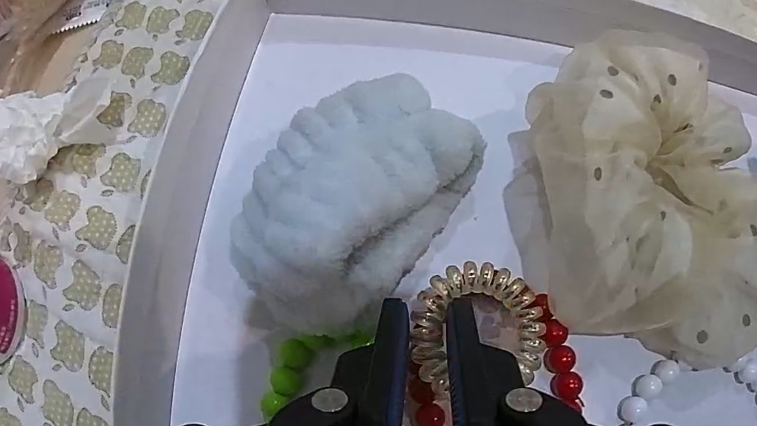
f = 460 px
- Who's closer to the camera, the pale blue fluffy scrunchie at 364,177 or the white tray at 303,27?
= pale blue fluffy scrunchie
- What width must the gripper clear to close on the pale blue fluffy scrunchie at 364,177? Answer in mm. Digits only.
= 53
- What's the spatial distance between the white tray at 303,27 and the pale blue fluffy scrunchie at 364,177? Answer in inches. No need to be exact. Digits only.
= 4
